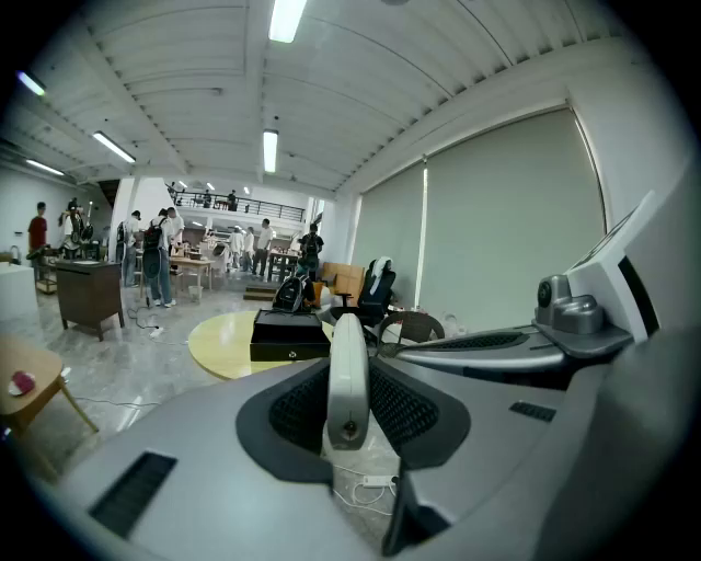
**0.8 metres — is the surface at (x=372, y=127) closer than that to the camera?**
no

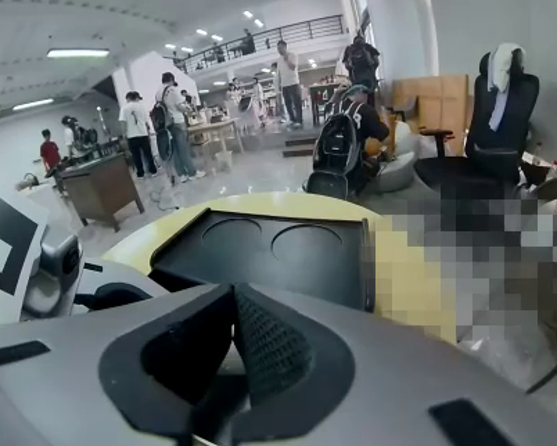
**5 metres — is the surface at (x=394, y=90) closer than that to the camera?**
yes

